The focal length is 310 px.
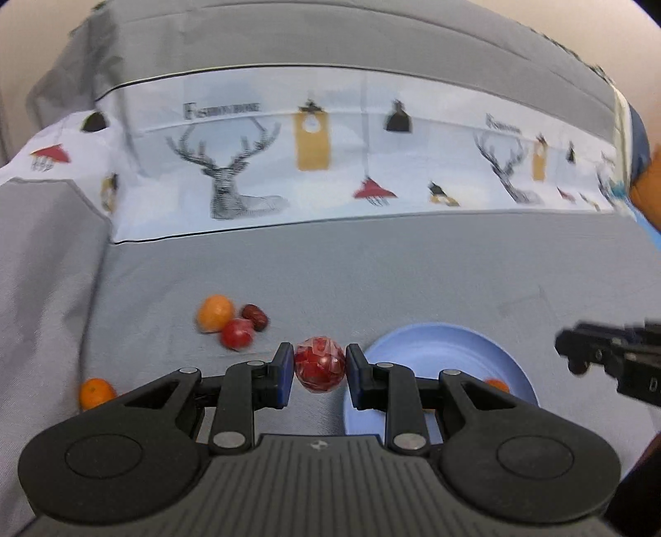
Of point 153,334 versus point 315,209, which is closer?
point 153,334

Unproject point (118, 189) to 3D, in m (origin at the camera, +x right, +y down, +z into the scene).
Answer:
(-0.321, -0.139, 0.397)

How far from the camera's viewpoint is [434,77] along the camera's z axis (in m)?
0.497

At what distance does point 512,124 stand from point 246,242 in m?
0.673

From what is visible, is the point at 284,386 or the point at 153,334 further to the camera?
the point at 153,334

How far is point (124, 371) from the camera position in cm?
26.1

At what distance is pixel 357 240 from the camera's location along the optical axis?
439 millimetres

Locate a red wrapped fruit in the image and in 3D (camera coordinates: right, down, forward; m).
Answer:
[319,369], at (-0.001, 0.042, 0.137)

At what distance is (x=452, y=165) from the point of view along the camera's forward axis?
59.1 centimetres

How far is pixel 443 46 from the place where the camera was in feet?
1.514

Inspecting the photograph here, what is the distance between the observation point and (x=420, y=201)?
1.760 ft

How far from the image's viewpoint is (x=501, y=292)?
0.382m

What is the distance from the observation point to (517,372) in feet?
0.878

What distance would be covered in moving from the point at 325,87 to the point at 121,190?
1.287ft

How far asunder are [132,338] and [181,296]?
0.262 feet

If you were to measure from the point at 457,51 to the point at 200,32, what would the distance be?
50.4cm

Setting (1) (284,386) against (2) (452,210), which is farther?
(2) (452,210)

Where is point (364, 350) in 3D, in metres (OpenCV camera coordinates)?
(0.045, 0.076, 0.312)
